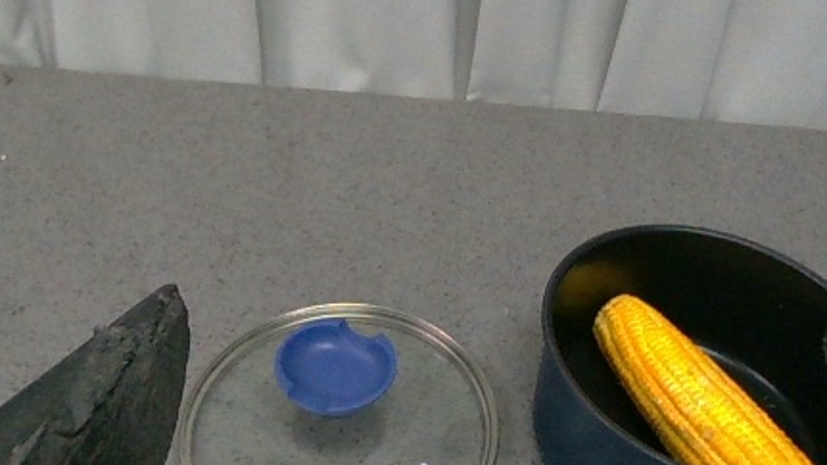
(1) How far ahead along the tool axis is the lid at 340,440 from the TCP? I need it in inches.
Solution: About 8 inches along the axis.
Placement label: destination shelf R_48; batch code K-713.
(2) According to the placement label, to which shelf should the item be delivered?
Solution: The item should be delivered to shelf R_48.
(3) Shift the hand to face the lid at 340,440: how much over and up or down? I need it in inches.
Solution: 2 inches left and 10 inches down.
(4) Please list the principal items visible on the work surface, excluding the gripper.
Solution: Corn cob, dark pot, clear lid with blue knob
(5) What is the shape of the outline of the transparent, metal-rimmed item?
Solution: Circular
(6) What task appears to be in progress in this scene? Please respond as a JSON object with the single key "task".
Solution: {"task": "handling cookware and food, possibly covering a pot that holds a corn cob"}
